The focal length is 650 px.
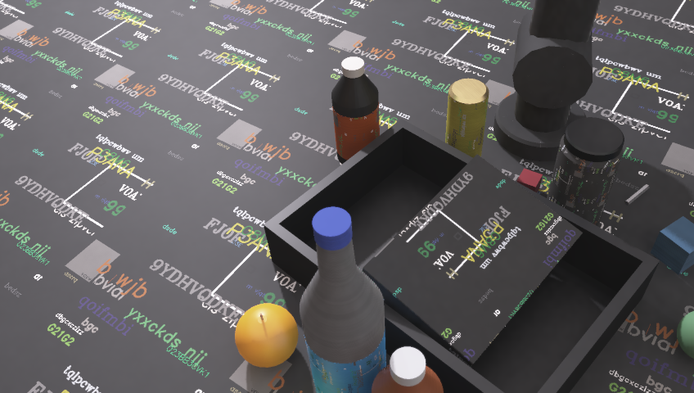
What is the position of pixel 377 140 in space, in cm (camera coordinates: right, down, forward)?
(4.2, -7.7, 89.6)

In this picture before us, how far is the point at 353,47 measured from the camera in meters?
1.179

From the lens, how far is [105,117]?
108.6cm

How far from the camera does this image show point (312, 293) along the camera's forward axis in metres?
0.558

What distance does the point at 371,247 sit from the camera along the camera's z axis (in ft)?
2.825

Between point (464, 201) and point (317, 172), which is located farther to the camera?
point (317, 172)

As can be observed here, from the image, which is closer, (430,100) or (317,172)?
(317,172)

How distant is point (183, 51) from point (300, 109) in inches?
11.45

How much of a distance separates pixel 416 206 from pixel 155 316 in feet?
1.217

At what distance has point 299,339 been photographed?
777mm

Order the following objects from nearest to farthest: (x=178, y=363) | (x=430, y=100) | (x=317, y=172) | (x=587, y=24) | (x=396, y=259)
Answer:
(x=396, y=259)
(x=178, y=363)
(x=587, y=24)
(x=317, y=172)
(x=430, y=100)

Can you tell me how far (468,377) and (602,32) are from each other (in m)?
0.774

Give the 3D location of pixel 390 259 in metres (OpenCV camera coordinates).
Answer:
(0.048, 0.069, 0.718)

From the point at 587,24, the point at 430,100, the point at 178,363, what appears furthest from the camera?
the point at 430,100

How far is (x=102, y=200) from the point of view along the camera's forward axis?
37.60 inches

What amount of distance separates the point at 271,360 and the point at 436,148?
0.359 metres

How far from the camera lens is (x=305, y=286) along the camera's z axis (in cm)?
82.4

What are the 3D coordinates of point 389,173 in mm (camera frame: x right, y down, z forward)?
(62, -34, 948)

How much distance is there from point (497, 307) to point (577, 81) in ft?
1.114

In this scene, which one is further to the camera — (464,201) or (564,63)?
(564,63)

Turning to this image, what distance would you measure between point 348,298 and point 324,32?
782 millimetres

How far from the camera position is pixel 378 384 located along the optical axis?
0.583 m

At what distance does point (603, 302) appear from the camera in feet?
2.569
